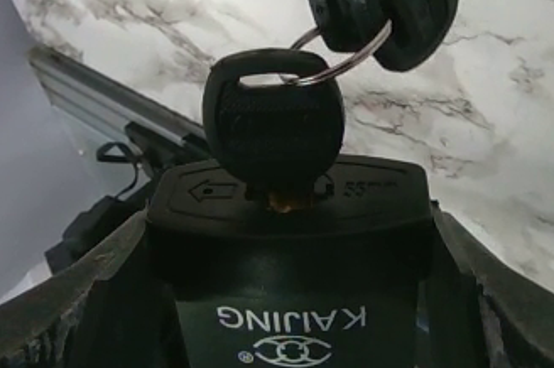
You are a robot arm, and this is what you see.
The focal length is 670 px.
Is the black-headed key at (x=274, y=132)'s width under 1 centimetre?
[A] No
[B] Yes
-> [A]
What is the depth value of the black padlock at (x=296, y=301)?
[A] 13.2 centimetres
[B] 54.3 centimetres
[C] 26.7 centimetres
-> [A]
The black padlock at (x=296, y=301) is how far from the black-headed key at (x=274, y=132)?
[A] 2.4 centimetres
[B] 3.4 centimetres
[C] 4.9 centimetres
[D] 6.9 centimetres
-> [B]
